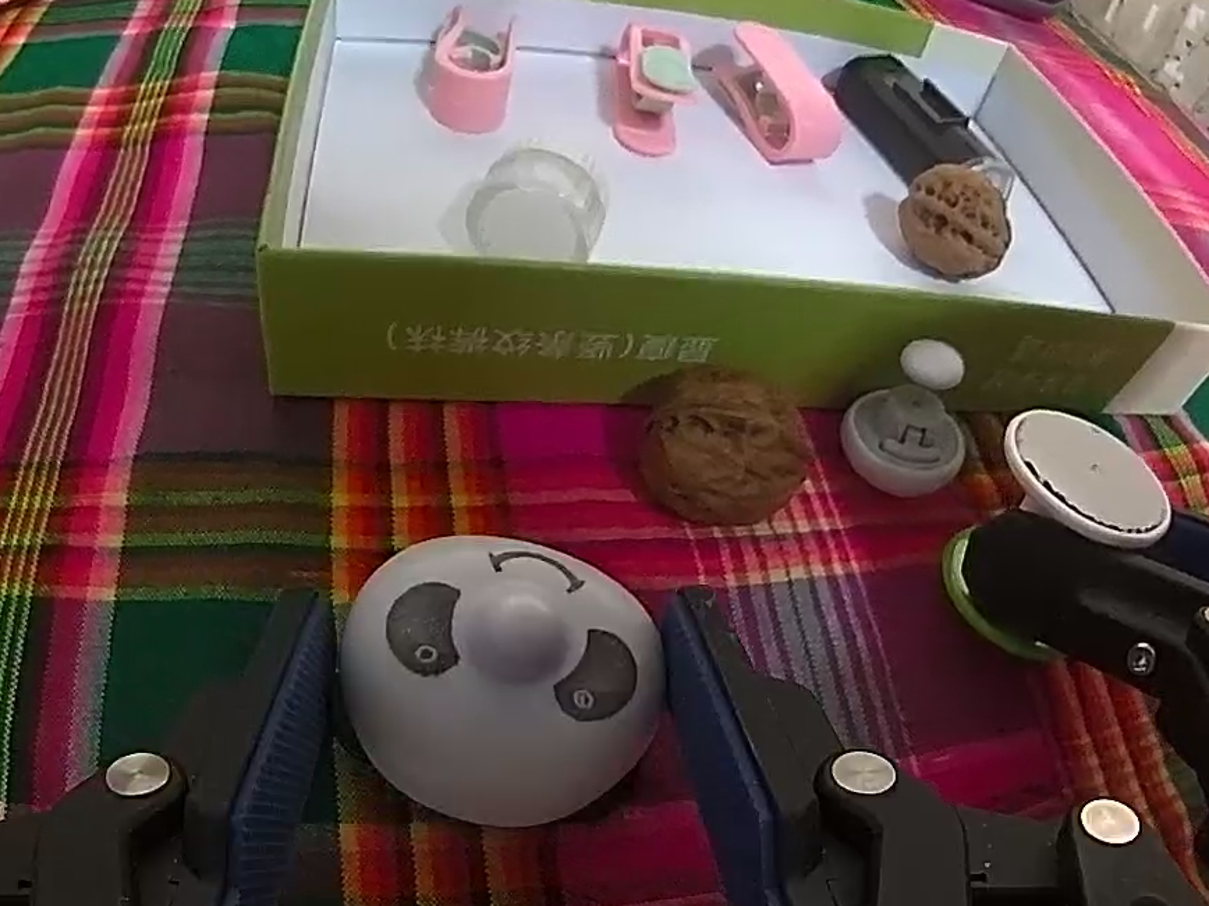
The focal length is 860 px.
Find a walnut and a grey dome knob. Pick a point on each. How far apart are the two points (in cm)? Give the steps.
Walnut: at (724, 465), depth ≈ 13.8 cm
Grey dome knob: at (502, 697), depth ≈ 10.4 cm
Gap across the image ≈ 4.6 cm
Depth gap = 13.8 − 10.4 = 3.4 cm
Distance = √(gap across the image² + depth gap²) = √(4.6² + 3.4²) = 5.7 cm
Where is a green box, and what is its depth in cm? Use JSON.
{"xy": [638, 350], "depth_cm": 15.2}
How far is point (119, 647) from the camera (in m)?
0.123
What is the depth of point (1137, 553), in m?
0.105
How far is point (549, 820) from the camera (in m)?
0.109
